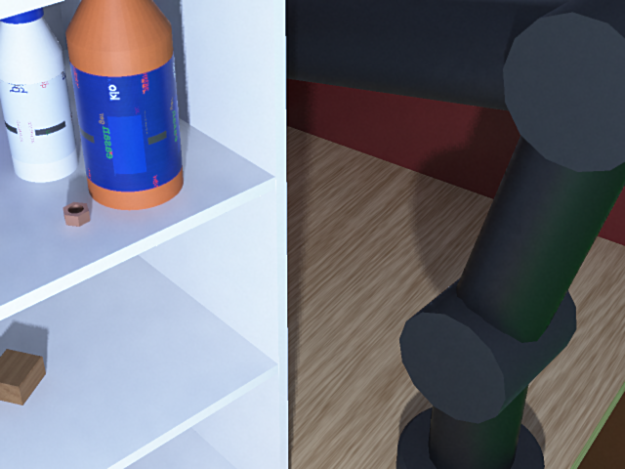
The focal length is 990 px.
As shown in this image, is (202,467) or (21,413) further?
(202,467)

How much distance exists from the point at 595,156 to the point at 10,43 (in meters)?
0.39

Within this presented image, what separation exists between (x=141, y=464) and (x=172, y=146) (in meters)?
0.42

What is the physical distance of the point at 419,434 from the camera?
38.18 inches

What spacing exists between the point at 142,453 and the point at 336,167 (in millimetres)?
758

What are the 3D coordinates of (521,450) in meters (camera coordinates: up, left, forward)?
(-0.209, -0.202, 0.954)

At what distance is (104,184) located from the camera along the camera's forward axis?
66.8 centimetres

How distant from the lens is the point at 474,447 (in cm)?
88.9

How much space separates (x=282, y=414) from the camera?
857 millimetres

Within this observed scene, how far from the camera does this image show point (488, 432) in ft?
2.88

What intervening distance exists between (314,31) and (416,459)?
41.5 cm

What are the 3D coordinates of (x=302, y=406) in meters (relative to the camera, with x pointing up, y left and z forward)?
(-0.183, 0.011, 1.047)

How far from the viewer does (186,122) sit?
77.6cm

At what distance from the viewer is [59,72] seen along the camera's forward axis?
0.67m

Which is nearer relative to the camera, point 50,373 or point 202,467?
point 50,373

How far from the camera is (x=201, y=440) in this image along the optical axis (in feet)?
3.26

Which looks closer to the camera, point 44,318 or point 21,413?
point 21,413
